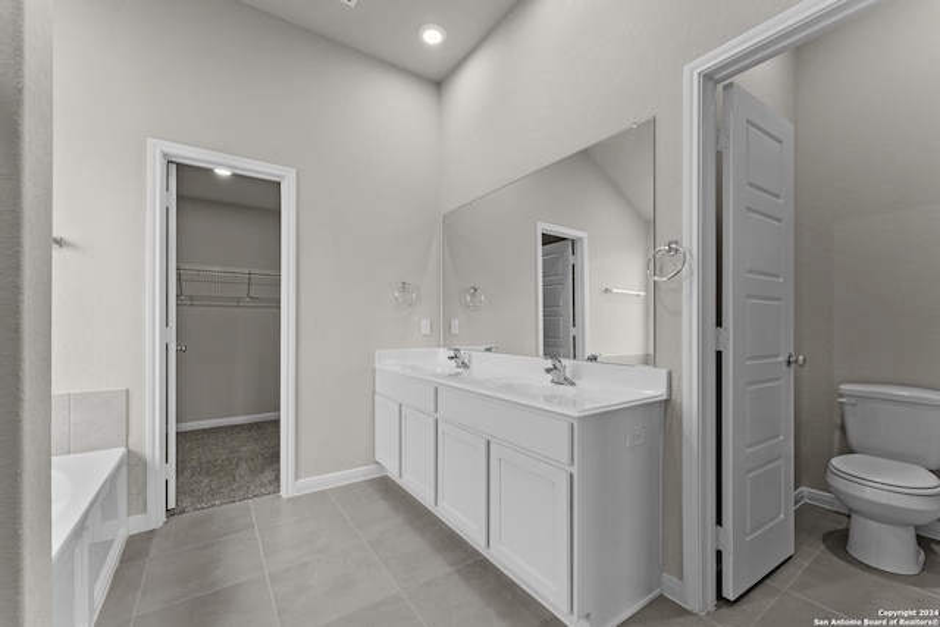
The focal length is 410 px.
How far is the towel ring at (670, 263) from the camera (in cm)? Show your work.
Edge pixels: (667, 241), (667, 281)
Physical size ≈ 16.5 cm
Size in the image = 281 - 241 = 40 px
Distance from the camera = focal length * physical size / size in the image = 410 * 16.5 / 40 = 169.1 cm
